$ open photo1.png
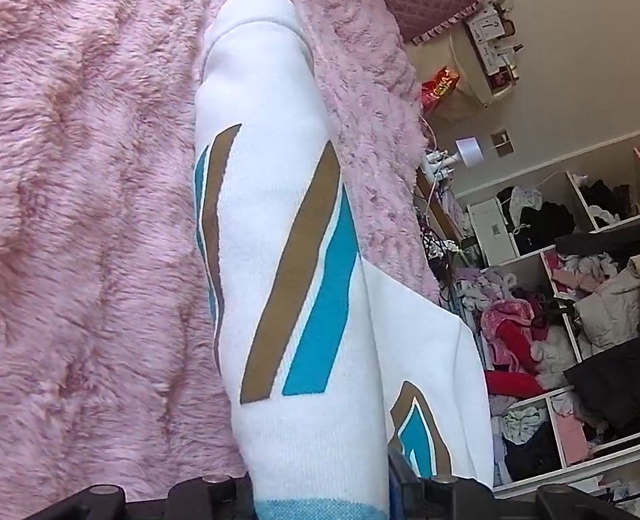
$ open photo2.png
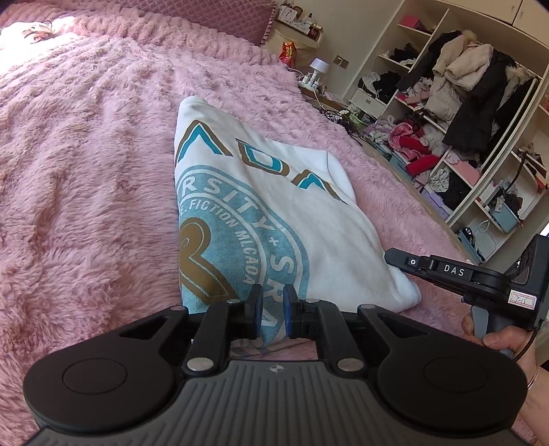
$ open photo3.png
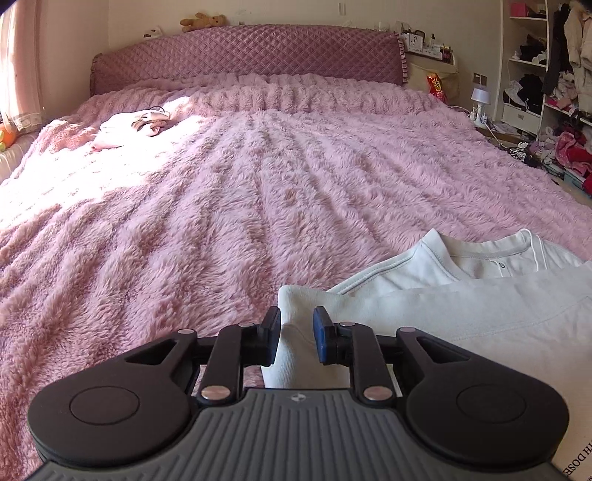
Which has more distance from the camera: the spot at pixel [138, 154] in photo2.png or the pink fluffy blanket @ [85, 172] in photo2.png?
the spot at pixel [138, 154] in photo2.png
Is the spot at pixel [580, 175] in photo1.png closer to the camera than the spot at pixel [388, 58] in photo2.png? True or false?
false
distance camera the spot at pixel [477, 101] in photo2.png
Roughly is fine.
about 4 ft
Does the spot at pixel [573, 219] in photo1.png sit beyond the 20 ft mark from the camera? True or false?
false
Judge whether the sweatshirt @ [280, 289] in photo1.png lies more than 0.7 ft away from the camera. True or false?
false
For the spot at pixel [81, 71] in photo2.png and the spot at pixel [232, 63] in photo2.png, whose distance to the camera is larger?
the spot at pixel [232, 63] in photo2.png
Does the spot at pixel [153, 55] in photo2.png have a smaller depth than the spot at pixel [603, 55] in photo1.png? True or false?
true
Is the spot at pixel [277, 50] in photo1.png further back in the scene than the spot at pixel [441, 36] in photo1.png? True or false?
false
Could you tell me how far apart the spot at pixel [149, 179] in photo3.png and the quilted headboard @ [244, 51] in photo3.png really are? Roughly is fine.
about 5 ft
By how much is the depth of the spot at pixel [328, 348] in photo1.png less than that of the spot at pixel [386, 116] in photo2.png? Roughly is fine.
7 ft
